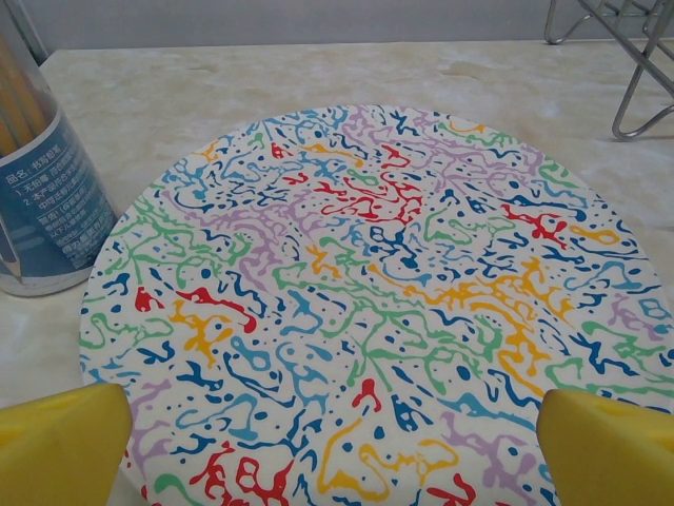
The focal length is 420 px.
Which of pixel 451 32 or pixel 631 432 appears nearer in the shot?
pixel 631 432

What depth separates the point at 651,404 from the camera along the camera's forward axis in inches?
5.73

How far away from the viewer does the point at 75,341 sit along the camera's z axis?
18.0 cm

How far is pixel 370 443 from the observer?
145mm

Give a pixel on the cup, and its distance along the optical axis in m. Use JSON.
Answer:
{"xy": [42, 200], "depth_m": 0.167}

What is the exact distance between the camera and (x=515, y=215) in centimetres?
21.7

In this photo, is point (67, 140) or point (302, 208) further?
point (302, 208)

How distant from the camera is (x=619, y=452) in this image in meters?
0.069

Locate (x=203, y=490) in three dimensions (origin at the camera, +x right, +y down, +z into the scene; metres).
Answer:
(-0.041, 0.075, 0.132)

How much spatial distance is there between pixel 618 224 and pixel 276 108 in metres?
0.227

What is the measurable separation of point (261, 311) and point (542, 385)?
11.7cm

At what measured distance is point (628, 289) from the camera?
0.180 meters

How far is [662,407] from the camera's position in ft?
0.472

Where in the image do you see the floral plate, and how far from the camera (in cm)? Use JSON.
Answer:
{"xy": [369, 306], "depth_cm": 18.3}

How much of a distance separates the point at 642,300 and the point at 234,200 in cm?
20.0

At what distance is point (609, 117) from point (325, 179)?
20.9cm

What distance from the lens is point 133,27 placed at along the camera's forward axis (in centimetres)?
39.7

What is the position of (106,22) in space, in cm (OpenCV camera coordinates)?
(-21.4, -22.5, 39.4)

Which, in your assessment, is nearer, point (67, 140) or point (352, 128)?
point (67, 140)
